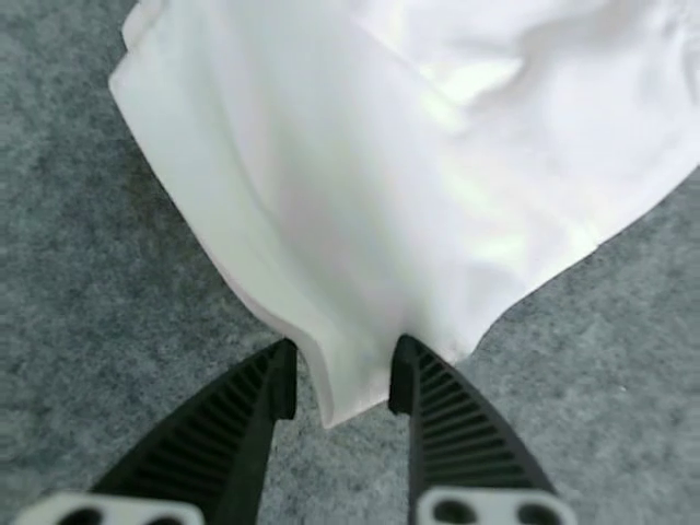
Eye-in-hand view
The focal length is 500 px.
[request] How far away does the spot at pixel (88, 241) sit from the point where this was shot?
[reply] About 141 mm
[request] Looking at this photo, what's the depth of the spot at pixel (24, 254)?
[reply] About 141 mm
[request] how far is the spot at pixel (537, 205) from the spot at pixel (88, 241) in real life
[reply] About 124 mm
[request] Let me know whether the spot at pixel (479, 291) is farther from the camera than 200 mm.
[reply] No
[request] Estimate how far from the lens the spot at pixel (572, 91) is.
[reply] About 132 mm
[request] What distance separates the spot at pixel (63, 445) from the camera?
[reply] About 141 mm
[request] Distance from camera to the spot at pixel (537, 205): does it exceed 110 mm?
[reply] Yes
